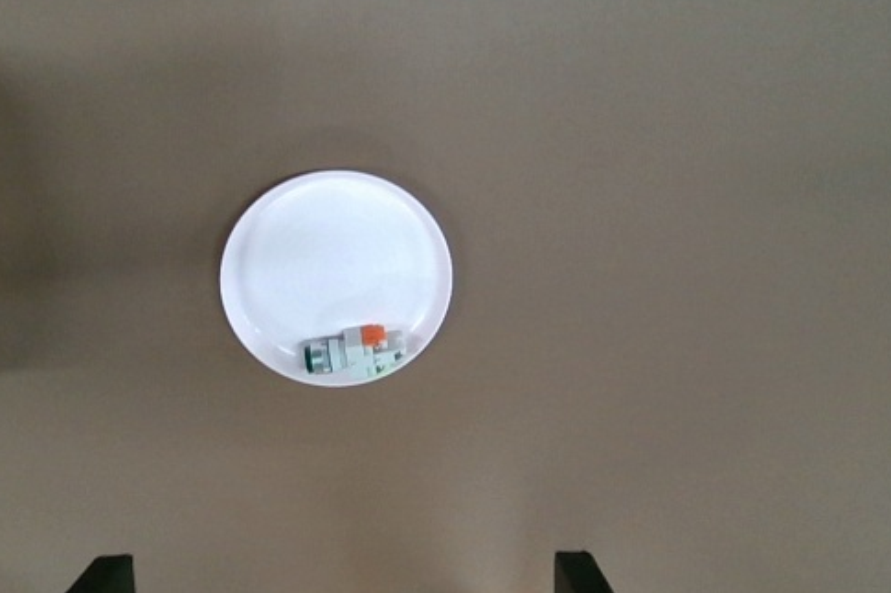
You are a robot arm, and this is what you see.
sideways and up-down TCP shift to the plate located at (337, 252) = Left: 1.1 in and up: 2.2 in
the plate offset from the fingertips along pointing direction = 16.5 in
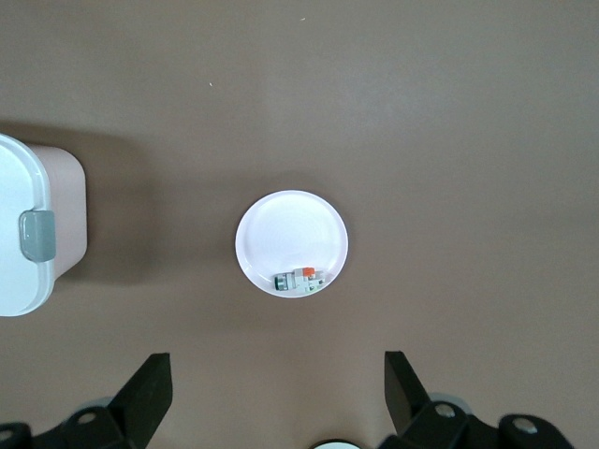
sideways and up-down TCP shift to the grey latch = Left: 12.3 in and up: 1.2 in
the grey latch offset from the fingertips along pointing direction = 11.2 in
